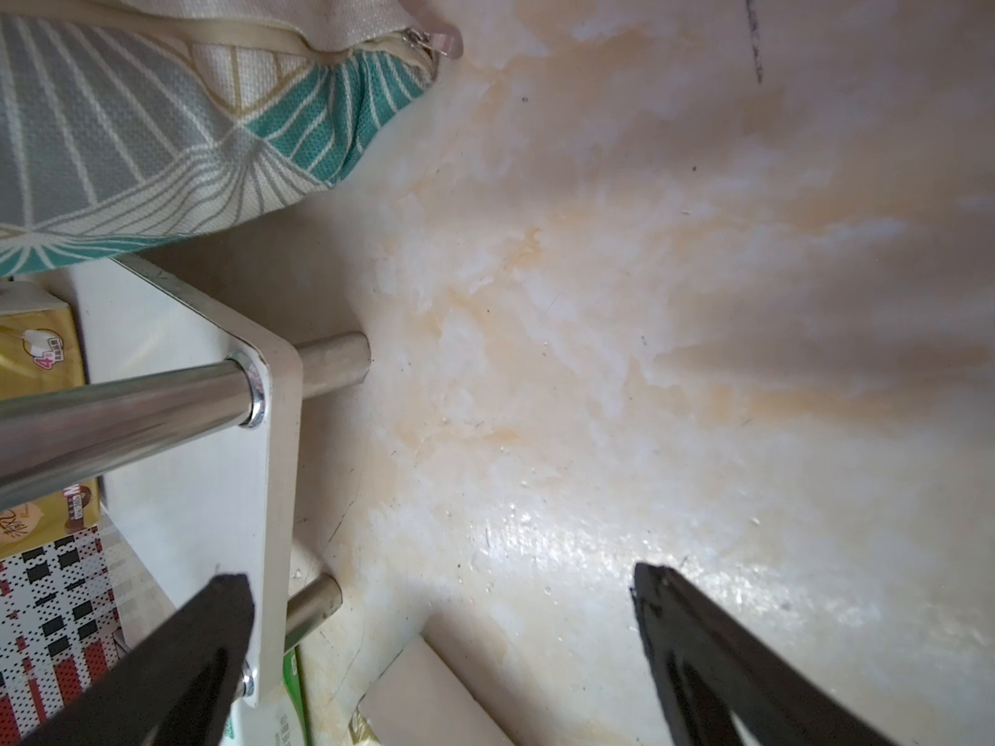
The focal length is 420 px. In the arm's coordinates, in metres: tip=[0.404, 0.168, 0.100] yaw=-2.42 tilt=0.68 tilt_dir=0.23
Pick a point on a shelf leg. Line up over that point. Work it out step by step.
Shelf leg: at (32, 432)
Going straight down, the gripper lands at: (573, 471)
Gap right in the image: about -0.116 m
Gap up in the image: about 0.027 m
Image right, in the arm's axes = (cos(yaw), sin(yaw)) = (cos(-2.42), sin(-2.42)) = (-0.751, -0.661)
Image up, in the arm's axes = (-sin(yaw), cos(yaw)) = (0.661, -0.751)
Move = gap right * image right + gap up * image up = -0.116 * (-0.751, -0.661) + 0.027 * (0.661, -0.751) = (0.105, 0.056) m
New position = tip + move = (0.404, 0.168) + (0.105, 0.056) = (0.509, 0.224) m
Distance to move = sqrt(0.105^2 + 0.056^2) = 0.119 m
Lined up before the move (within 0.02 m)? 0.119 >= 0.02, so no
